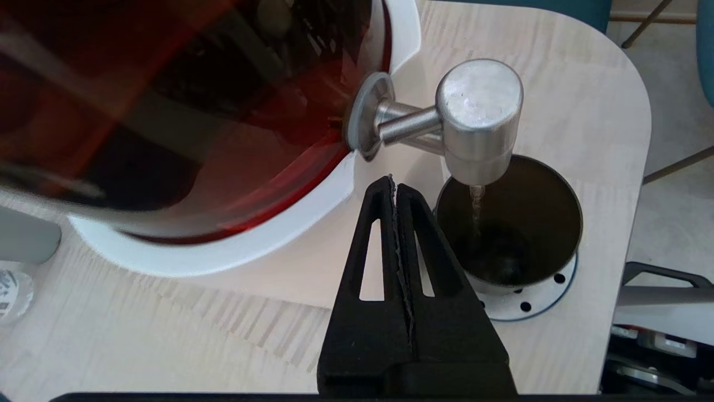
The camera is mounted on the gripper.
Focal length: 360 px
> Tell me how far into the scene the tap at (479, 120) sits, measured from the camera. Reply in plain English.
From the lens, the tap at (479, 120) is about 10.3 centimeters away.
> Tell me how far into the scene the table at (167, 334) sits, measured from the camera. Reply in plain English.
From the lens, the table at (167, 334) is about 41.6 centimeters away.
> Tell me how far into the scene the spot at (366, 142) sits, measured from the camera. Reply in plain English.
From the lens, the spot at (366, 142) is about 14.4 centimeters away.
